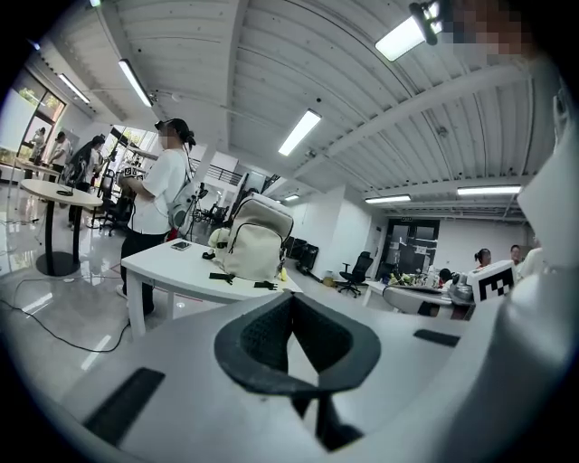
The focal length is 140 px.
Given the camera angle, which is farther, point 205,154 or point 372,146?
point 205,154

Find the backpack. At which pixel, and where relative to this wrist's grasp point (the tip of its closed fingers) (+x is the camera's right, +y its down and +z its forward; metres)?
(254, 240), offset (-0.185, 0.009, 0.539)

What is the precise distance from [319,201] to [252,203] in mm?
4119

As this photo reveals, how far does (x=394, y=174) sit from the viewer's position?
2522mm

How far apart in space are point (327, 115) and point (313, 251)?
127.45 inches

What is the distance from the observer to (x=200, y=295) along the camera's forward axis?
422 millimetres

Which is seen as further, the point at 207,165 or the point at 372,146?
the point at 207,165

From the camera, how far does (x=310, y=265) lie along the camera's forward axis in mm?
3791

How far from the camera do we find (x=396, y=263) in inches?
49.39

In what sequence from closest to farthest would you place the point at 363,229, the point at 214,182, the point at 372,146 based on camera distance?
the point at 372,146 < the point at 363,229 < the point at 214,182

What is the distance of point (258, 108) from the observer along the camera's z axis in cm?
188.6

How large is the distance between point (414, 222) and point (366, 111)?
4387 mm

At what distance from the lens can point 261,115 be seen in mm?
2043

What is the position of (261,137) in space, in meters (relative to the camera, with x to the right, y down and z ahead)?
(-0.659, -2.056, 2.713)

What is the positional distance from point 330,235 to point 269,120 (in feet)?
10.04

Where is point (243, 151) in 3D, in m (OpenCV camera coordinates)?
(-1.305, -2.118, 3.373)

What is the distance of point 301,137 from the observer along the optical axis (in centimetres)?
187.4

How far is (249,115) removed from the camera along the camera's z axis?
197.6 centimetres
